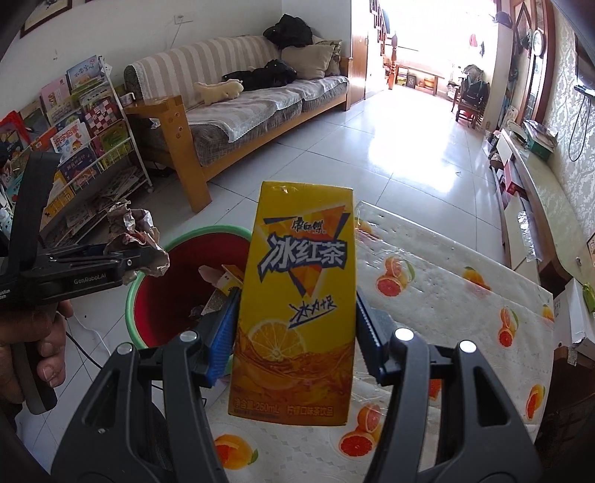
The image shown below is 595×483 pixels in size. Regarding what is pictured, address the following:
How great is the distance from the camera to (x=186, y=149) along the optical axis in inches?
34.81

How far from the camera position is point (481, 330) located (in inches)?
9.78

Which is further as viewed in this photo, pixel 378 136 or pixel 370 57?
pixel 370 57

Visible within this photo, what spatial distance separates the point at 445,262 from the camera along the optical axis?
0.341 m

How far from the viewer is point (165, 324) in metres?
0.339

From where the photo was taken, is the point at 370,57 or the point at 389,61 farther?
the point at 389,61

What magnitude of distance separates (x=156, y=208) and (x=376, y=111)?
2.316 meters

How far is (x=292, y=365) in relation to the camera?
8.8cm

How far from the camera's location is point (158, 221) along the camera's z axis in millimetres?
1070

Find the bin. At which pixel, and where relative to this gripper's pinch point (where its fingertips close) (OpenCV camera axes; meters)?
[186,245], offset (-0.194, -0.014, 0.243)

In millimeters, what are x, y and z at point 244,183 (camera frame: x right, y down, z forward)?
(-291, -281, 1254)

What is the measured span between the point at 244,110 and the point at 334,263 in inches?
47.11

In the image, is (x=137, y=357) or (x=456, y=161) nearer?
(x=137, y=357)

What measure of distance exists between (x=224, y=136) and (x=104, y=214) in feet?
2.903

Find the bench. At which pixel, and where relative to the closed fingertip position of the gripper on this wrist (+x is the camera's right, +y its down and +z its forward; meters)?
[465,297], offset (0.279, 0.071, 0.162)

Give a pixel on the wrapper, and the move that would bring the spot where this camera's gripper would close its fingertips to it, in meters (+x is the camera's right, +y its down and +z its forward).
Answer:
[130,230], offset (-0.164, -0.038, 0.053)

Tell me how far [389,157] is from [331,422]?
5.333ft

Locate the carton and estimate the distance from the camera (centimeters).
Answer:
[298, 297], 10.3 centimeters

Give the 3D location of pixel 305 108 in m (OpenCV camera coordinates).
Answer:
(0.068, -0.885, 1.461)

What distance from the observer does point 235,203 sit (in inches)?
44.74

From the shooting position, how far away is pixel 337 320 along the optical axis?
0.098 metres

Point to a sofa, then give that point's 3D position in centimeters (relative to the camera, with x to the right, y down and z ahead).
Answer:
(242, 112), at (-28.0, -63.1, 105.3)
